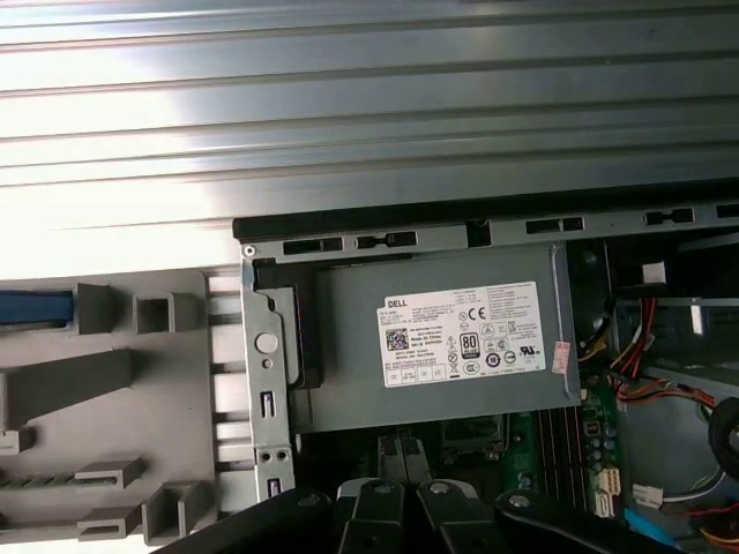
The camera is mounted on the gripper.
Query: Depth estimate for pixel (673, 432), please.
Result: 36.4 centimeters
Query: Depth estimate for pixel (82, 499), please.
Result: 35.9 centimeters
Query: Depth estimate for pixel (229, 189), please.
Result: 37.7 centimeters
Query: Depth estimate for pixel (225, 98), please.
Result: 38.0 centimeters
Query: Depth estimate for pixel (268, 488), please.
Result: 19.7 centimeters
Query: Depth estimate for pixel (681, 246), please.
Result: 29.3 centimeters
